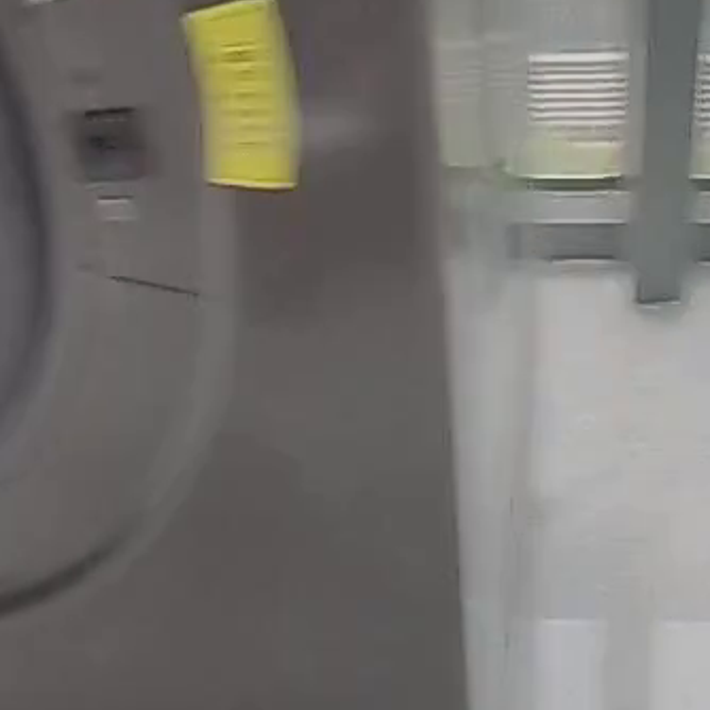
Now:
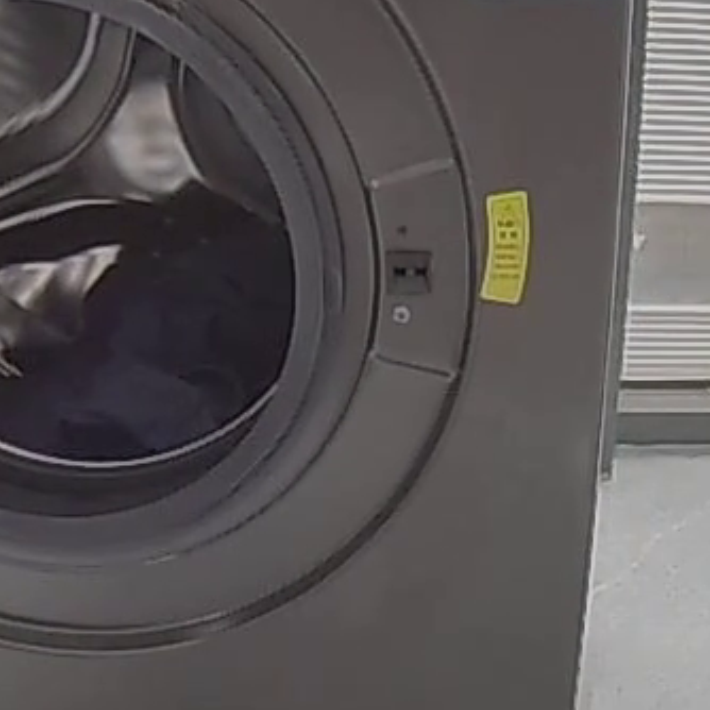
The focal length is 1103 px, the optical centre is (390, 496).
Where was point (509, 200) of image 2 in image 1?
[234, 17]
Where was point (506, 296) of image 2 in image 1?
[256, 173]
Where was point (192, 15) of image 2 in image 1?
out of view
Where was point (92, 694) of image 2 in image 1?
out of view
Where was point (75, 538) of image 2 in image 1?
out of view
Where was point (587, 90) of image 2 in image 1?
out of view
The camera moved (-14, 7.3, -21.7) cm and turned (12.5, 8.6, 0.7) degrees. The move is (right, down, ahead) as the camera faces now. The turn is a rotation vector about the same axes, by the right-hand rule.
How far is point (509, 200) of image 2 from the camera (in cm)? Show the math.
Same point in image 1: (234, 17)
Lens distortion: too large to triangulate
Estimated depth ≈ 50.8 cm
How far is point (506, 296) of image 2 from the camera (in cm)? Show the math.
Same point in image 1: (256, 173)
Lens distortion: too large to triangulate
Estimated depth ≈ 53.3 cm
